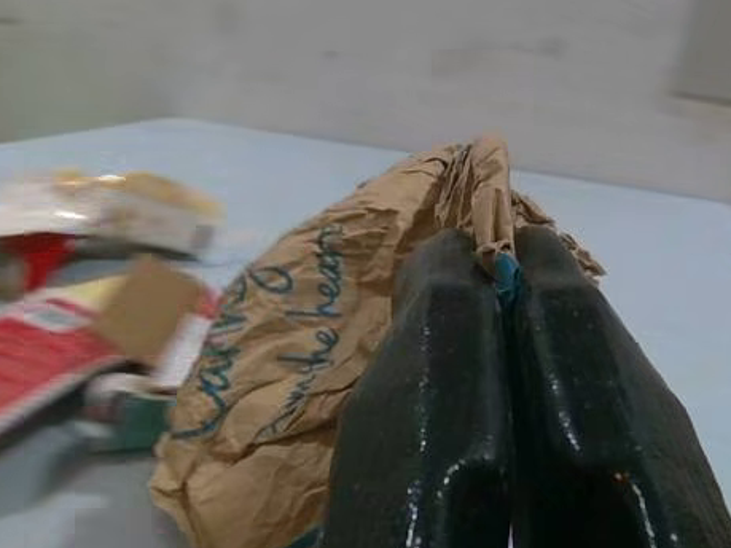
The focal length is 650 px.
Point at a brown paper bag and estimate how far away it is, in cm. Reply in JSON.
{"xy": [246, 451], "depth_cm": 11.7}
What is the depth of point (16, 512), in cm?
22.4
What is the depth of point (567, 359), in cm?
6.6
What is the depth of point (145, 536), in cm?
21.9
